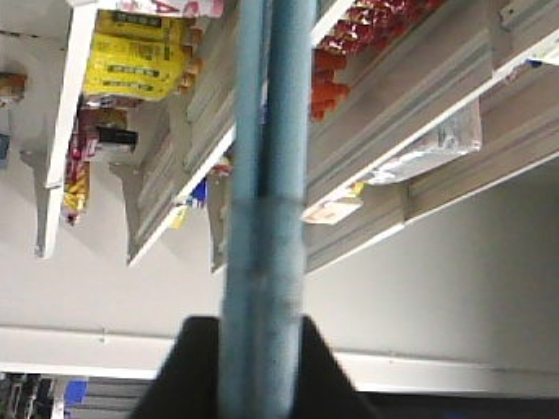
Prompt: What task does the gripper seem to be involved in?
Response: Perhaps picking or stocking items on shelves

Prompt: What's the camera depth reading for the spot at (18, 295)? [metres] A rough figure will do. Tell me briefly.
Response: 2.7 m.

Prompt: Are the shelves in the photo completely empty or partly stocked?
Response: Partly stocked

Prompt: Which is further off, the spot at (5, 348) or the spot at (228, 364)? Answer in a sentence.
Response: The spot at (5, 348) sits farther back.

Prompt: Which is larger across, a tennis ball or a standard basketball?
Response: A standard basketball is larger across than a tennis ball.

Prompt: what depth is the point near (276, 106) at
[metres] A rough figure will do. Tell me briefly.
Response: About 0.1 m.

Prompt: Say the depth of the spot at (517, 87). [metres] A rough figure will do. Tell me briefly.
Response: 1.6 m, roughly.

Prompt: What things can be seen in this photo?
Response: White shelves holding yellow, red and other colourful packages, a pale wall, and a blue-grey gripper in front of the camera.

